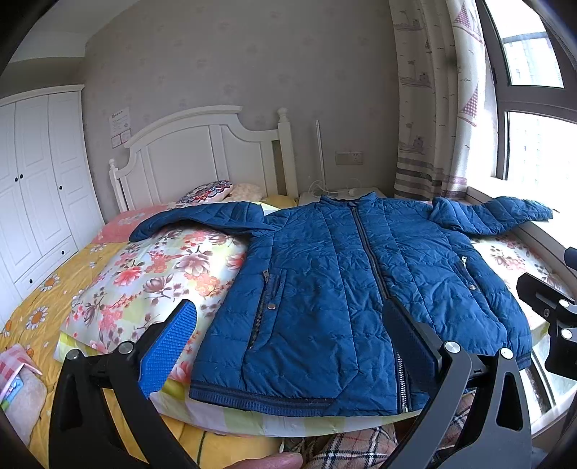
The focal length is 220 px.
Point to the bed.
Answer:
[54,289]

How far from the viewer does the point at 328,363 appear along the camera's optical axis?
0.227 m

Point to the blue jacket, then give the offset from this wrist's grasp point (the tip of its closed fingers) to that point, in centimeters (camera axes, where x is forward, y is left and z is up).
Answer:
(343, 281), offset (23.0, -8.9, -3.8)

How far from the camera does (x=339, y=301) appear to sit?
31.6 centimetres

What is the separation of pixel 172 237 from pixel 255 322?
36.5 cm

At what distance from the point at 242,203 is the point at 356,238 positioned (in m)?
0.343

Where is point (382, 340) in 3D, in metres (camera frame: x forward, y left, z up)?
(0.242, -0.117, -0.128)

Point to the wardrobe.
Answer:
(36, 180)

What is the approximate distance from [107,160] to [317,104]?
1837mm

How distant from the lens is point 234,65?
3.559ft

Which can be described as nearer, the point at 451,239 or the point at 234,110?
the point at 451,239

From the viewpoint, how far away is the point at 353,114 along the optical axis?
1.193 meters

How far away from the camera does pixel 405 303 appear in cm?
28.7

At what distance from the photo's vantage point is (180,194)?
1481mm

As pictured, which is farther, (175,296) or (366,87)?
(366,87)

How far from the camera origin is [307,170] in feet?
4.536

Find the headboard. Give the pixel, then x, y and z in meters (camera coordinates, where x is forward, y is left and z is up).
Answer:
(202, 152), at (1.335, 0.586, 0.579)

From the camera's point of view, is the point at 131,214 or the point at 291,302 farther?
the point at 131,214

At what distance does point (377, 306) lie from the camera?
0.297 meters

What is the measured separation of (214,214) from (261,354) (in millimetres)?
464

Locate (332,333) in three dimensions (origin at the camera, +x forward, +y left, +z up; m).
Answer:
(0.266, -0.054, -0.122)
